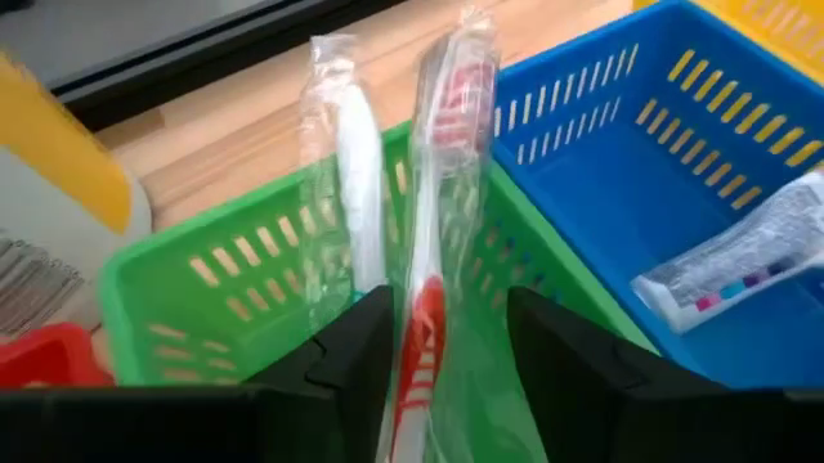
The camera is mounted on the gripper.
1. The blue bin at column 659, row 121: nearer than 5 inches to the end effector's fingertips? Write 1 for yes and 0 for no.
0
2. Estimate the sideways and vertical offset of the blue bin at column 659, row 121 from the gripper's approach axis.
right 4.0 inches / up 1.6 inches
